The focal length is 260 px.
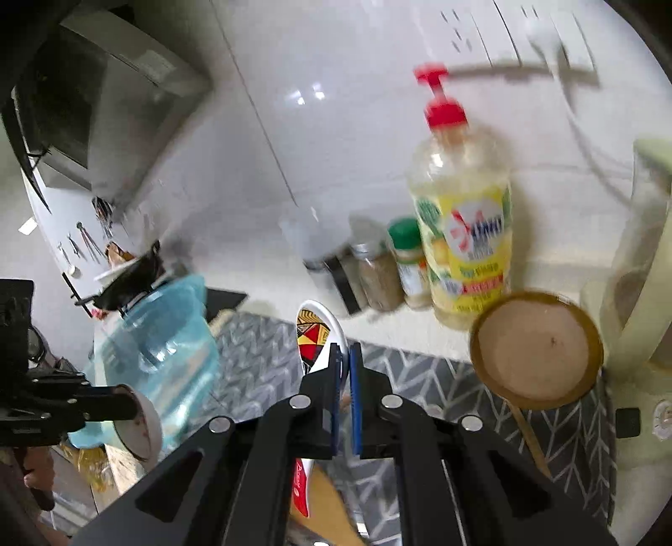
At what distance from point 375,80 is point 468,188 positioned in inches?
6.69

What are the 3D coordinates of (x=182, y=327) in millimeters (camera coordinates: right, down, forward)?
(-337, 83, 462)

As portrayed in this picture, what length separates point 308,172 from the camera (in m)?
0.351

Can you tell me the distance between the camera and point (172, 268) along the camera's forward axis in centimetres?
95.0

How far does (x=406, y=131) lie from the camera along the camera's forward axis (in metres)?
0.246

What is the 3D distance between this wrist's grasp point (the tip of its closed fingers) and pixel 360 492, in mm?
144

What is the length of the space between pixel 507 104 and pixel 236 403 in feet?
1.530

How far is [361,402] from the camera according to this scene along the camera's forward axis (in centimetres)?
8.3

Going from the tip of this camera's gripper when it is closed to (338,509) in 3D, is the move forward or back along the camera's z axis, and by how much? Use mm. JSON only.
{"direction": "forward", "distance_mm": 27}

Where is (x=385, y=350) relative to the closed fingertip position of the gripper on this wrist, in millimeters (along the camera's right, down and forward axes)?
(47, 34, 156)

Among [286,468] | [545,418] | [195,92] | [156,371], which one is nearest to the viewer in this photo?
[286,468]

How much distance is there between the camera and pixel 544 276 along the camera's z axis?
0.797 ft

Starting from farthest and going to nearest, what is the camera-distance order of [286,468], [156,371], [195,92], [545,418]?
1. [156,371]
2. [195,92]
3. [545,418]
4. [286,468]

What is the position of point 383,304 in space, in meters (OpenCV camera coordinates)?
(0.052, 0.021, 0.334)

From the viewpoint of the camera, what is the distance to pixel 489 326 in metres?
0.229

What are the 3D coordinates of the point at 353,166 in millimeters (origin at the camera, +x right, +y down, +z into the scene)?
(13, -157, 311)

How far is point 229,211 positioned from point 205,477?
551 mm

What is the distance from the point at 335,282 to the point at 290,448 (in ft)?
0.814

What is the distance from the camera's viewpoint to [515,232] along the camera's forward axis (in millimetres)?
255

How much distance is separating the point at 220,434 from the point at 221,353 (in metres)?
0.373

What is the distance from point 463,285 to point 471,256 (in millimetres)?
35

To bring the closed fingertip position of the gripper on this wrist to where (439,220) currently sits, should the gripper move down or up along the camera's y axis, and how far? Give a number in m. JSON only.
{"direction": "up", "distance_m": 0.093}

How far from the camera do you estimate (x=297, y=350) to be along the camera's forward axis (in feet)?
1.106

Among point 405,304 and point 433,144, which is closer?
point 433,144

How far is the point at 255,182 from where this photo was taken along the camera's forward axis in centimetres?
41.4

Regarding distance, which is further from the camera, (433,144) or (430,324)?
(430,324)
